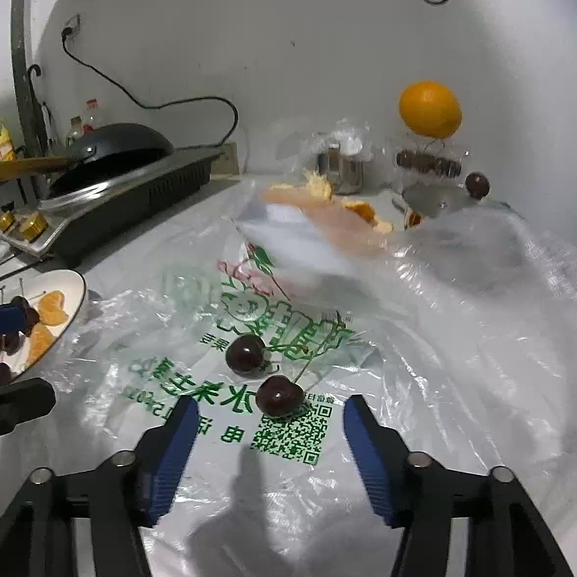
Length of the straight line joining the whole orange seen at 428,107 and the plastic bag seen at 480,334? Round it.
Estimated: 31 cm.

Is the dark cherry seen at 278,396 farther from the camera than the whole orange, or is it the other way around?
The more distant is the whole orange.

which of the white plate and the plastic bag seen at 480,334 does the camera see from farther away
The white plate is the farther one.

